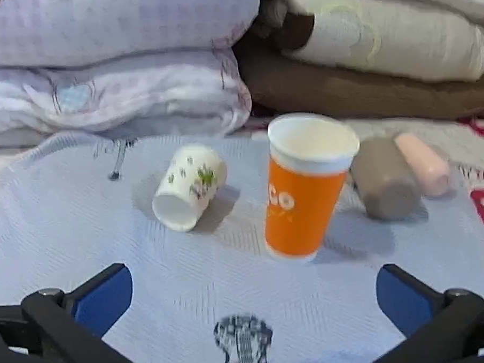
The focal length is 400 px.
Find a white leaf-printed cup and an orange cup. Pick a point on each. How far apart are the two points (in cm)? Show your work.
White leaf-printed cup: pixel (196, 174), depth ≈ 42.6 cm
Orange cup: pixel (297, 164), depth ≈ 33.0 cm
Gap in the image plane ≈ 9.7 cm
Depth gap = 42.6 - 33.0 = 9.6 cm
Distance = √(gap in the image plane² + depth gap²) = √(9.7² + 9.6²) = 13.6 cm
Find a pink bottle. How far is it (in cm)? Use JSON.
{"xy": [430, 169], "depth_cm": 51.7}
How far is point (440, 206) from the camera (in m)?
0.516
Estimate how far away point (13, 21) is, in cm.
45.1
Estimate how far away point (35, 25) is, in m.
0.467
